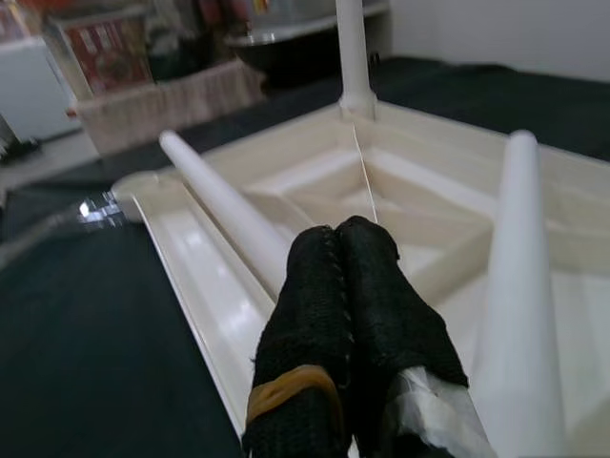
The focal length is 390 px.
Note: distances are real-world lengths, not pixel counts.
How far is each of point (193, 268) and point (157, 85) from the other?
94.7 cm

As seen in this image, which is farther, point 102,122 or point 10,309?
point 102,122

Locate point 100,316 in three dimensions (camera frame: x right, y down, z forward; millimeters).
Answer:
(-179, 79, 332)

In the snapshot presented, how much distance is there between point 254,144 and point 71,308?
0.28 metres

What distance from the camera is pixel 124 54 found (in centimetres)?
104.8

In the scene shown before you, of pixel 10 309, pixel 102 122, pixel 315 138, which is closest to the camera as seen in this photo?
pixel 10 309

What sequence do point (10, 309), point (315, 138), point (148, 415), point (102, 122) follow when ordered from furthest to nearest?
1. point (102, 122)
2. point (315, 138)
3. point (10, 309)
4. point (148, 415)

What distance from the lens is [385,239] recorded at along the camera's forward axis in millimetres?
86

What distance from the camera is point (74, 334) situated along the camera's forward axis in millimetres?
319

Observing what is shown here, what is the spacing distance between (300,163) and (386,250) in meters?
0.43

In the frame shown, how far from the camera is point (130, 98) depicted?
1074 mm

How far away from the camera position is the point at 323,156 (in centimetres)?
50.4

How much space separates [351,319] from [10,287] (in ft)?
1.49

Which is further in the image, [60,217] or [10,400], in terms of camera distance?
[60,217]

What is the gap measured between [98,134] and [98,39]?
24.8 centimetres

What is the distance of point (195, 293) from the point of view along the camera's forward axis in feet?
0.98

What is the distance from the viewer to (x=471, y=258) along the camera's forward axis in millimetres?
281

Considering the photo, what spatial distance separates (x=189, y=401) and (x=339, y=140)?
1.195 feet

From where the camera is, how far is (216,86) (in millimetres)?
1152

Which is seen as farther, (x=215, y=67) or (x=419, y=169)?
(x=215, y=67)

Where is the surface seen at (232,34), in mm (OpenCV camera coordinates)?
(-201, -517, 1033)

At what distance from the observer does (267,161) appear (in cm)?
48.3

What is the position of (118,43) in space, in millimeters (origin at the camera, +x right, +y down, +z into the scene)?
(-510, -494, 1032)
